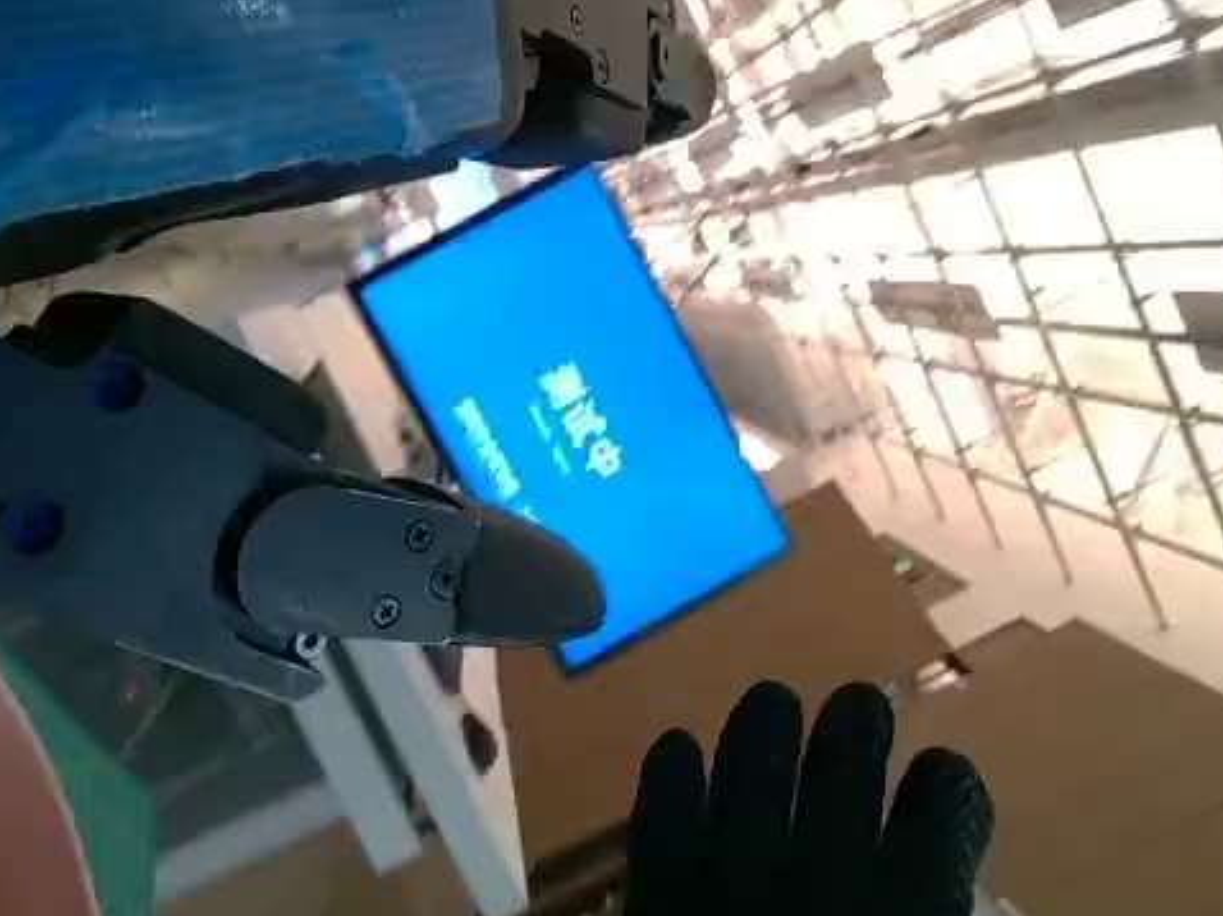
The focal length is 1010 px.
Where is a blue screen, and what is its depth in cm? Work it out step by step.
Position in the image: (576, 415)
Opposite edges: (468, 221), (679, 616)
Size in the image = √((679 - 468)² + (616 - 221)²) = 448 px
Actual size ≈ 53.8 cm
Distance from the camera = focal length × actual size / size in the image = 1010 × 53.8 / 448 = 121.3 cm
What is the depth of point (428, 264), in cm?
119.9
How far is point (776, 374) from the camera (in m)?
6.106
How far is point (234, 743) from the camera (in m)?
1.231
